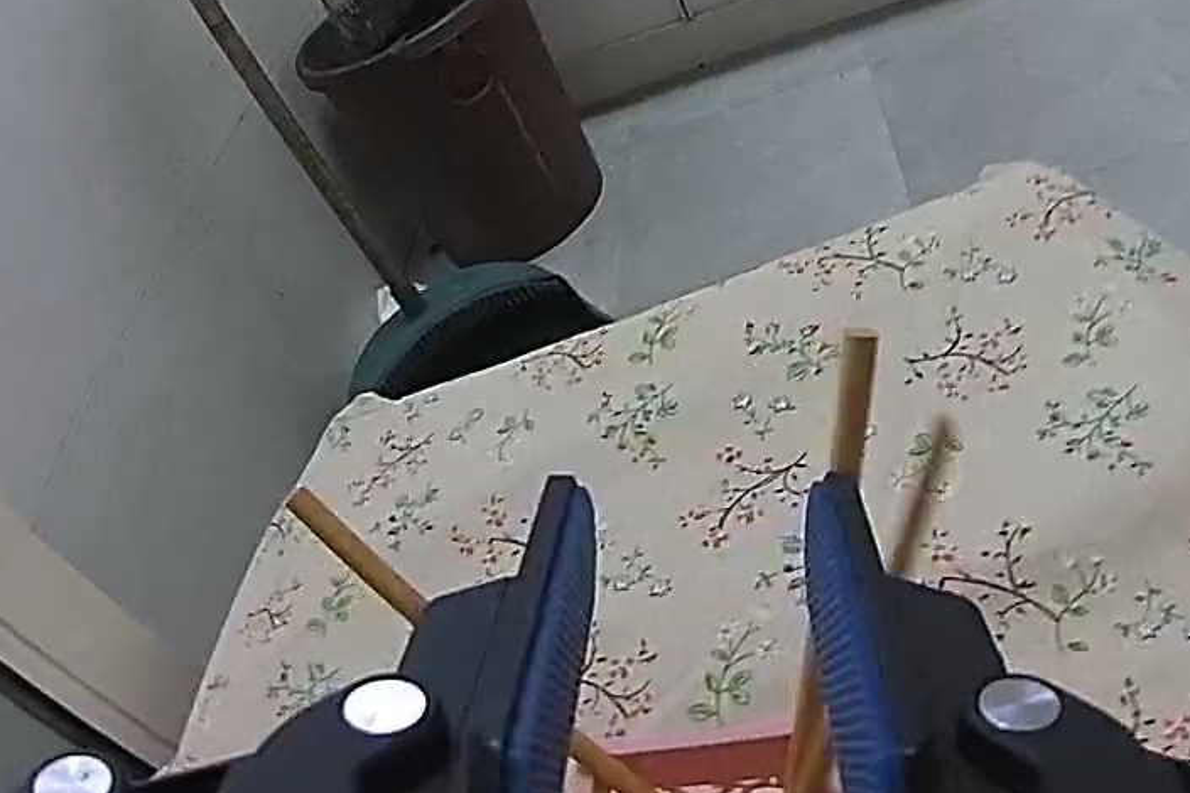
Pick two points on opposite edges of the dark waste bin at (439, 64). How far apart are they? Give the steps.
Physical size ≈ 21.6 cm
Opposite edges: (368, 159), (556, 69)
Size in pixels = sqrt((556 - 368)^2 + (159 - 69)^2) = 208 px
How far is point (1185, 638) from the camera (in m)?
0.326
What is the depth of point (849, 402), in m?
0.233
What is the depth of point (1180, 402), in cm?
38.8
